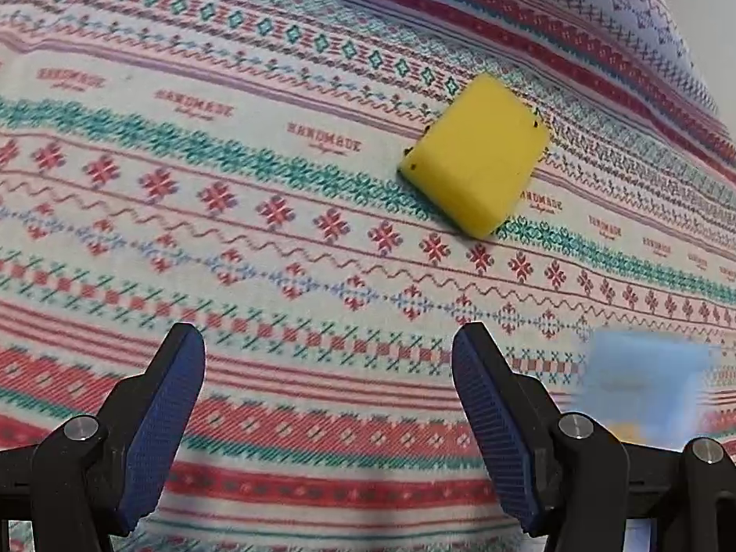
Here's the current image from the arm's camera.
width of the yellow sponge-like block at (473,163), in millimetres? 60 millimetres
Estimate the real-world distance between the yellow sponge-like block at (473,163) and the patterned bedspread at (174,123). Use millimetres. 154 millimetres
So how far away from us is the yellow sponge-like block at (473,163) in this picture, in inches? 9.6 inches
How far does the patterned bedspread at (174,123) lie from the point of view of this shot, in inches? 9.0 inches
